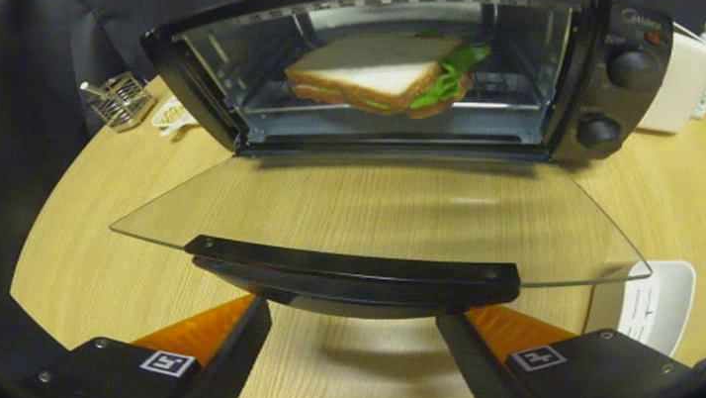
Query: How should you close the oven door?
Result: Lift it gently by its black handle.
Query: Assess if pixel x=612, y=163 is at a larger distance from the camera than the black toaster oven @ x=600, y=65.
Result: yes
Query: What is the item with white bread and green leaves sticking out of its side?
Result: It is a sandwich with lettuce.
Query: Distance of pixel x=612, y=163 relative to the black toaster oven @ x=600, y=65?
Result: 15 cm
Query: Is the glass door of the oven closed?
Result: No, it's open.
